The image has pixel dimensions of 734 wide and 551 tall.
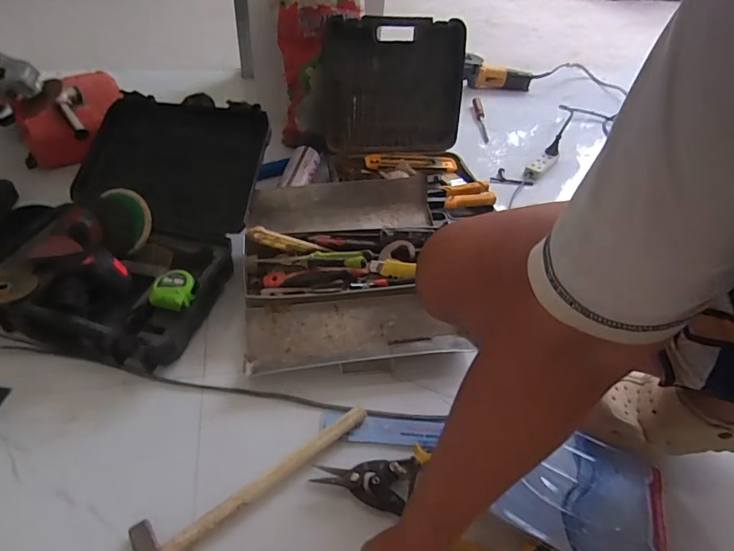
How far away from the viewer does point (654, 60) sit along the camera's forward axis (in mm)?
242

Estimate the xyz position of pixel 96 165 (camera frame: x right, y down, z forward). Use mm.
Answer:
(-540, -220, 850)

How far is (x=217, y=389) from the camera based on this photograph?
0.65 m

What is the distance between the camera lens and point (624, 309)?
0.27 meters

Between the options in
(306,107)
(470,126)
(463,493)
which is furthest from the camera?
(470,126)

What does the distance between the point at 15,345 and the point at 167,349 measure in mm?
247

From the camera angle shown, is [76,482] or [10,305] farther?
[10,305]

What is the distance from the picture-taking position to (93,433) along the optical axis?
22.59 inches

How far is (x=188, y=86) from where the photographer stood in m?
1.46

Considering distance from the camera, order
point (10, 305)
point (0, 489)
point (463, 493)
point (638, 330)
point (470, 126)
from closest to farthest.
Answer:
point (638, 330)
point (463, 493)
point (0, 489)
point (10, 305)
point (470, 126)

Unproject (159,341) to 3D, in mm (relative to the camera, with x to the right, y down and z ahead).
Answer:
(-304, 96, 628)

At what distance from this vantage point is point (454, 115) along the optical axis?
1.07 m

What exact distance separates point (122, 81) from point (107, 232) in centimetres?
96.5

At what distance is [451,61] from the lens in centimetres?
102.2

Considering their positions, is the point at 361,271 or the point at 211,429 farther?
the point at 361,271

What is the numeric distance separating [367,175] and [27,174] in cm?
79.2

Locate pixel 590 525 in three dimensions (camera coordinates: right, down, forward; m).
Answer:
(0.266, 0.299, 0.544)

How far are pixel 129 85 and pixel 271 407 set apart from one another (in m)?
1.32

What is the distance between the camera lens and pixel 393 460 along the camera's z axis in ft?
1.93

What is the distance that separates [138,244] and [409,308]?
0.49 meters

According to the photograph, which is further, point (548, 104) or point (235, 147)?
point (548, 104)

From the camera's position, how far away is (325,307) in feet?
2.42

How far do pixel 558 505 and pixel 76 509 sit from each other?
583mm
